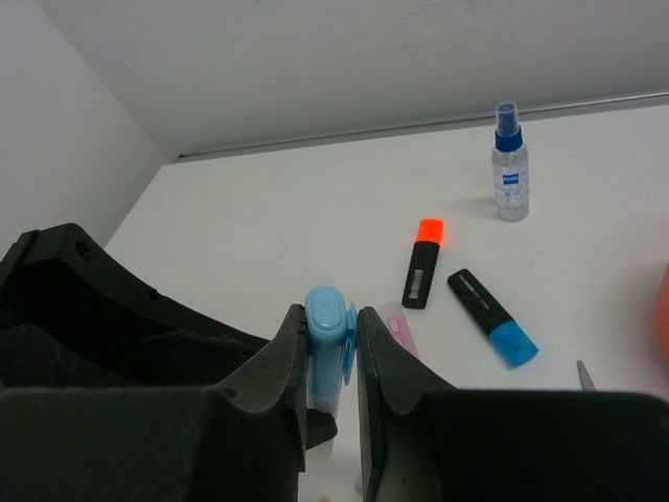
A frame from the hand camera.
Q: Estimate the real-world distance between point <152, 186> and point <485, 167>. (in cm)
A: 57.5
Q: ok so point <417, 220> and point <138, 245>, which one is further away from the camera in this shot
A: point <138, 245>
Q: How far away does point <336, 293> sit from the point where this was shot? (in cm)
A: 14.7
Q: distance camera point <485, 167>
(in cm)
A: 48.7
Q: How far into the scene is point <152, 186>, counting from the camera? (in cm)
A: 74.4
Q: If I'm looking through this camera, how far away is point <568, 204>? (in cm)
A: 41.7
